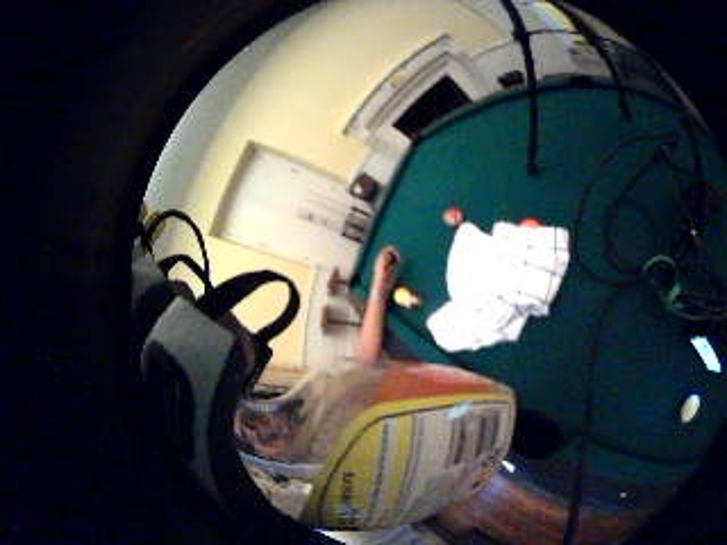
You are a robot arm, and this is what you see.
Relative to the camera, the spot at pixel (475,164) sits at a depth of 52 cm.
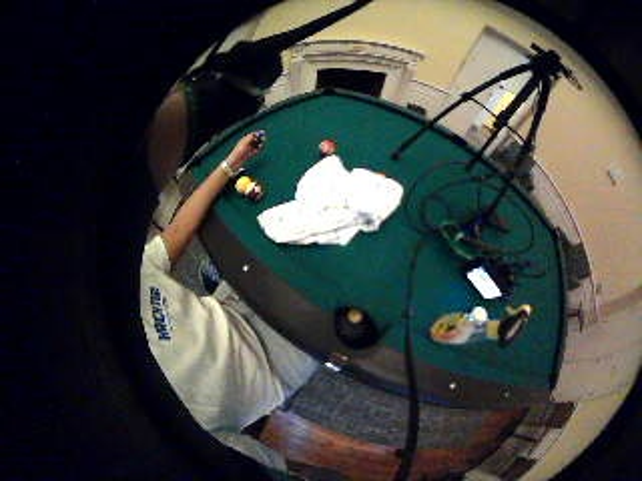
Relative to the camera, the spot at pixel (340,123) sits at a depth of 66 cm.
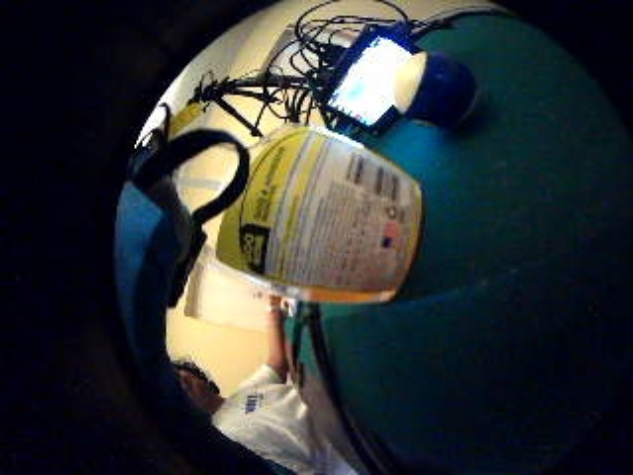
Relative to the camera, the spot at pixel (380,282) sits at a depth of 8 cm.
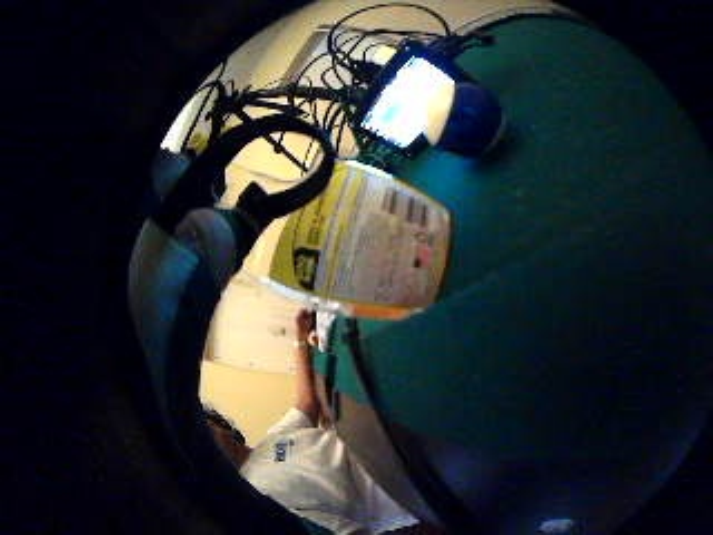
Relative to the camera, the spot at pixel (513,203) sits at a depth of 8 cm.
